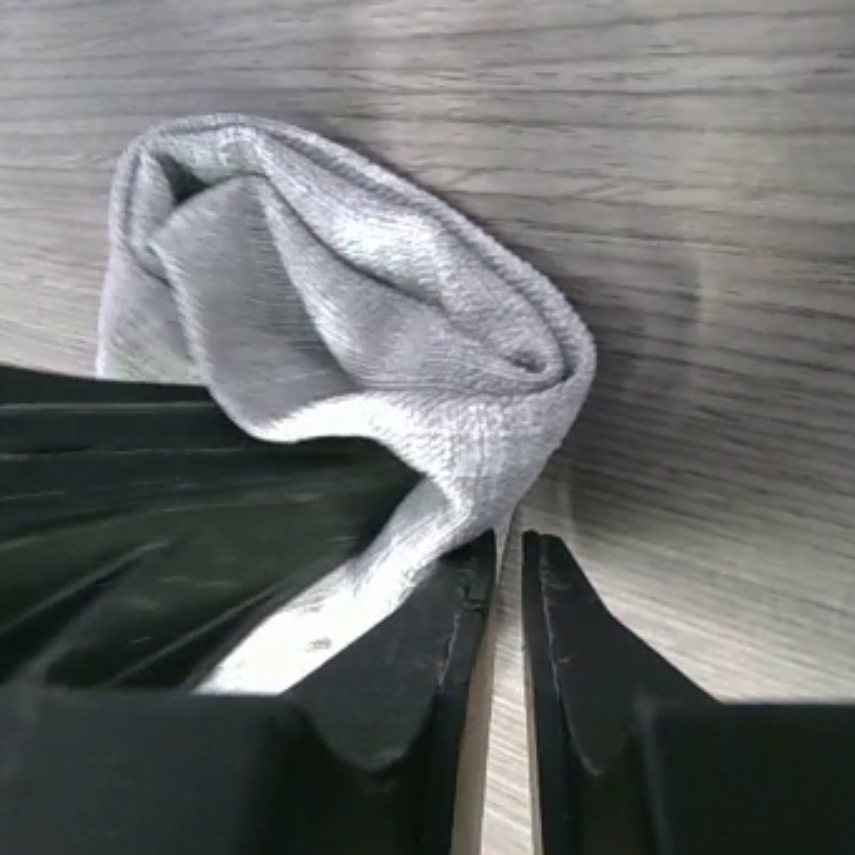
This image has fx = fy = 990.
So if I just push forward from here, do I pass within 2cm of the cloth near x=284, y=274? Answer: no
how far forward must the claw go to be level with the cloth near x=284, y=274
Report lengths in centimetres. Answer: approximately 2.8cm
